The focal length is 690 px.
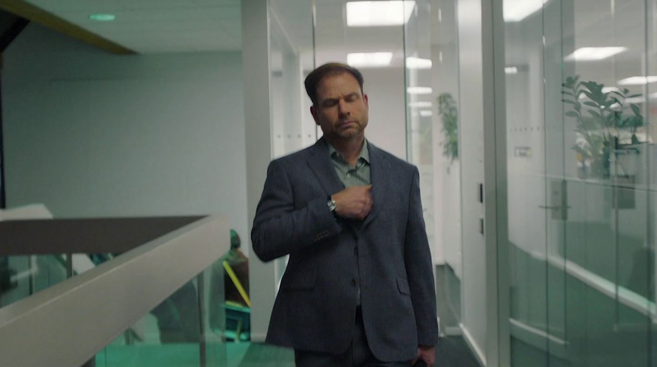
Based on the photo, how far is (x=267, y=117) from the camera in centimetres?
555

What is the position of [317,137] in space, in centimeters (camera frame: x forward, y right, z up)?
(579, -9, 39)

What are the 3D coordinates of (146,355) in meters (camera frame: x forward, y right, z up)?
(2.56, -0.67, -0.63)

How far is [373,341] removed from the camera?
1.80m

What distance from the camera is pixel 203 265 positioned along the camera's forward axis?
10.8ft

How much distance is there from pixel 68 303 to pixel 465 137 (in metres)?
3.93

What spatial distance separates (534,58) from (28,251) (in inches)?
117

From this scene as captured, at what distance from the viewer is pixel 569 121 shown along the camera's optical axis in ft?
9.53

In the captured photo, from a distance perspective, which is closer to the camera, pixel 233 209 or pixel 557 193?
pixel 557 193

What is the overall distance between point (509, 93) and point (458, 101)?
4.25 ft

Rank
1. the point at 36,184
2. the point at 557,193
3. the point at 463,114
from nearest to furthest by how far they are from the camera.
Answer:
the point at 557,193
the point at 463,114
the point at 36,184

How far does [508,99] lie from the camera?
411 cm

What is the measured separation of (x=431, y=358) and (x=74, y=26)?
270 inches

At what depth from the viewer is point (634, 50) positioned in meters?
2.15

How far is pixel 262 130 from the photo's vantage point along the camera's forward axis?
5563 millimetres

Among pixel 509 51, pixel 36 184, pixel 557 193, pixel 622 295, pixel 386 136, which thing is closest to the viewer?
pixel 622 295

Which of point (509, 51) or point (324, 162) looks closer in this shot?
point (324, 162)

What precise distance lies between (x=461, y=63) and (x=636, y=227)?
3.08 metres

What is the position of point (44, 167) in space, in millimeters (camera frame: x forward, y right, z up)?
(10016, -4094, 237)

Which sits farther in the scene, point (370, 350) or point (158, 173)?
point (158, 173)

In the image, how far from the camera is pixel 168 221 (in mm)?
4016

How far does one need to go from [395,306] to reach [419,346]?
18 centimetres

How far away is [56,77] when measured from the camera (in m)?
10.0
